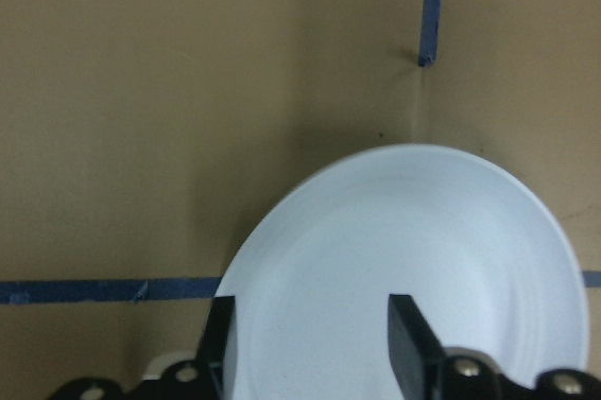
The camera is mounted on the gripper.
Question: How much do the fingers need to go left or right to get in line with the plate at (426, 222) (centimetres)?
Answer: Right: 6.8 cm.

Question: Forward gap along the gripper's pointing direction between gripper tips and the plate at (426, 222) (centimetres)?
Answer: 9.7 cm.

